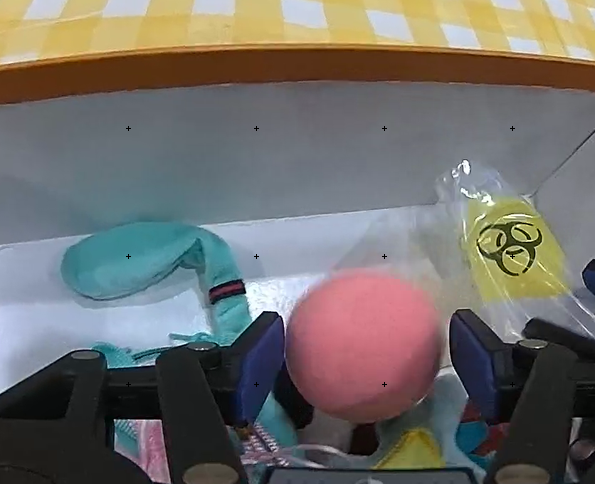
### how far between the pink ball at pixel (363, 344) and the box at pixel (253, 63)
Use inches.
Close to 3.4 inches.

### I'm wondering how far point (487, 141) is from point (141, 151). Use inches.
5.5 inches or so.

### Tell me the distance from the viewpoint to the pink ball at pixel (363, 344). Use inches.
5.4 inches, roughly.

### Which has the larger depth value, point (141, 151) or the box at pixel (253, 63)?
Point (141, 151), by depth.

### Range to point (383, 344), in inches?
About 5.4 inches from the camera.

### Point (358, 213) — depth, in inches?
Around 10.1 inches.

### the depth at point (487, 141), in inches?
Approximately 8.4 inches.

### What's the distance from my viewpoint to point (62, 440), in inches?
Somewhere near 2.7 inches.

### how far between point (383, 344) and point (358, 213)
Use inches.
I get 5.0 inches.

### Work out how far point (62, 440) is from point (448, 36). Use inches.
They're about 13.2 inches apart.

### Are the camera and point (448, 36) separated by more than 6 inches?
Yes.

